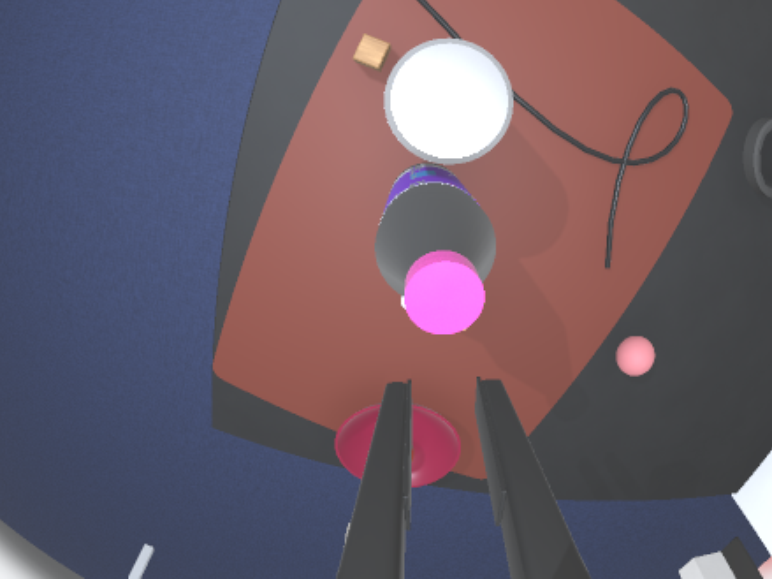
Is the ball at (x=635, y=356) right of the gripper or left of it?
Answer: Looks like right.
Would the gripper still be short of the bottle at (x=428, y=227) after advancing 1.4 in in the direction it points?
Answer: yep
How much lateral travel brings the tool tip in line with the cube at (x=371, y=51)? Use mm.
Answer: From here, 42 mm left.
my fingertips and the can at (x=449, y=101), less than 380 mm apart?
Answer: yep
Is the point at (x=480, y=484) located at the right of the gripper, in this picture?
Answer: yep
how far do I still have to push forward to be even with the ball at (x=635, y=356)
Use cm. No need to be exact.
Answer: 22 cm forward.
